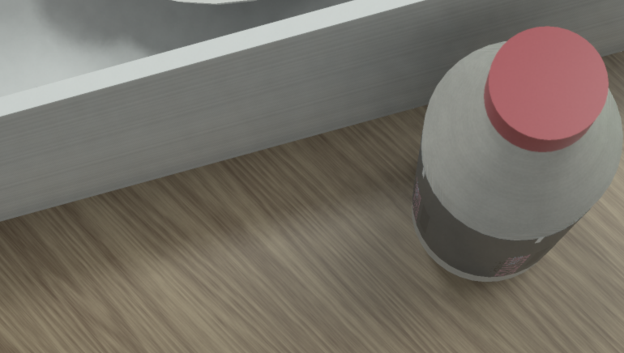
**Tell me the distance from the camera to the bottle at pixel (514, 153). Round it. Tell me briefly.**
Maybe 12 inches.

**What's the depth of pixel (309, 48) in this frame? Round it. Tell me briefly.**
I'd say 14 inches.

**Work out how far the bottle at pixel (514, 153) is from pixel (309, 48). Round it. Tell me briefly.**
3 inches or so.

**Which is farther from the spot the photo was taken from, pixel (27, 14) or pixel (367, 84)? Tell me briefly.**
That would be pixel (27, 14).

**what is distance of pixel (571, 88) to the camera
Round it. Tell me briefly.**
The camera is 11 inches from pixel (571, 88).

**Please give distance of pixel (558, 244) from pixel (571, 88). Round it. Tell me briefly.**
Roughly 7 inches.

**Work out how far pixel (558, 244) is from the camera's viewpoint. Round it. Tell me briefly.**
Around 18 inches.

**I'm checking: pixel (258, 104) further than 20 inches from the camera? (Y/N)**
N

